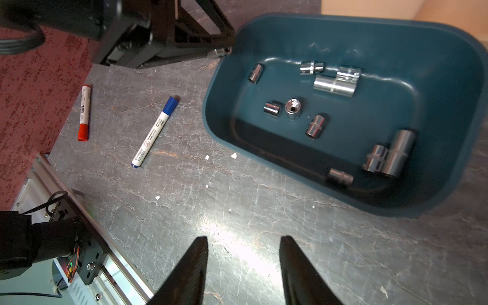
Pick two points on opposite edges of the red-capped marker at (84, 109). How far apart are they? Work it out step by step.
True span ≈ 14.7 cm
Opposite edges: (82, 141), (86, 84)
Span in pixels = √((86 - 82)² + (141 - 84)²) = 57 px
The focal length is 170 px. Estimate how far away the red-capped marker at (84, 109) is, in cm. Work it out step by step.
Distance from the camera = focal length × true span / span in pixels = 170 × 14.7 / 57 = 43.8 cm
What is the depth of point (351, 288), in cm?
18.5
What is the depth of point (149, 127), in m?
0.35
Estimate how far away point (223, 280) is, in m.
0.24
